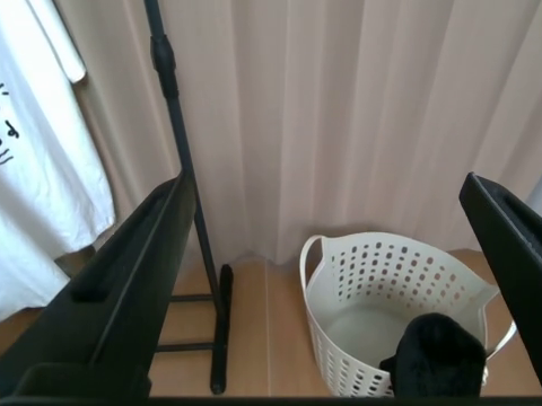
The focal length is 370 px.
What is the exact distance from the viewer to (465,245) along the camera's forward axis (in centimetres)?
126.2

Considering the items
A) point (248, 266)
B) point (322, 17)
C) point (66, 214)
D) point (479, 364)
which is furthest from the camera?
point (248, 266)

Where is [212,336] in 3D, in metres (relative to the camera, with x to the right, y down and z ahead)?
(-0.166, 0.393, 1.099)

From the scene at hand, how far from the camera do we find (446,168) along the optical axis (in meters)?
1.01

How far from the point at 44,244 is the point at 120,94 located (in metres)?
0.38

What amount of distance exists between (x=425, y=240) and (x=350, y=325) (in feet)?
1.35

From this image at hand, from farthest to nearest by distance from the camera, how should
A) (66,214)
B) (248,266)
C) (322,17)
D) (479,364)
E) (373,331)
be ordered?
1. (248,266)
2. (373,331)
3. (66,214)
4. (322,17)
5. (479,364)

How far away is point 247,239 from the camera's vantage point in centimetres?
125.1

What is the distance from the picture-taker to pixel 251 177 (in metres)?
1.05

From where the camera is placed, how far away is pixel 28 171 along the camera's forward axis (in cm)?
77.4

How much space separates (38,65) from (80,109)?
0.423ft

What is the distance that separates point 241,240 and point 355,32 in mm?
738

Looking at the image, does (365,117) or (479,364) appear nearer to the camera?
(479,364)

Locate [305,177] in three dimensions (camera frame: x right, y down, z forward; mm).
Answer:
(100, -70, 1024)

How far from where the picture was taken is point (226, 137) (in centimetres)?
96.0

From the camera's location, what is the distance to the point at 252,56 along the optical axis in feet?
2.62

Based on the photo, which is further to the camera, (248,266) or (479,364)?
(248,266)

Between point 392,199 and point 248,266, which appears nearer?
point 392,199

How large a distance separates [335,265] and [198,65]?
58.1 cm

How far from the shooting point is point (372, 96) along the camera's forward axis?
83.1cm

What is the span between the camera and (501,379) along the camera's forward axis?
97.3cm

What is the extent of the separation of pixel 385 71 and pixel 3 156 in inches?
30.73

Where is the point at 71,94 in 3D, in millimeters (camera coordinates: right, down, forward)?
(-404, -223, 787)
